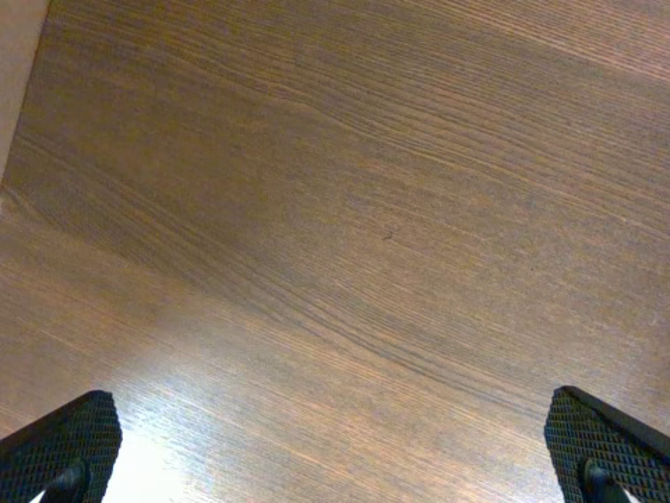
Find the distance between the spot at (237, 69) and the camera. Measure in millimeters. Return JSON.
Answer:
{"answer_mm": 380}
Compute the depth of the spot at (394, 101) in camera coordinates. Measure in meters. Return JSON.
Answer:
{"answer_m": 0.36}
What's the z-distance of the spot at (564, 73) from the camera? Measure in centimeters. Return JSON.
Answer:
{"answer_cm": 34}
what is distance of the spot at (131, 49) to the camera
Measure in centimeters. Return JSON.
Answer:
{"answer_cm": 40}
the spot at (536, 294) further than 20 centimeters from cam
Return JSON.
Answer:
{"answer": true}
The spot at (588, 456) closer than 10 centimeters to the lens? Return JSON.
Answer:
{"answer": true}
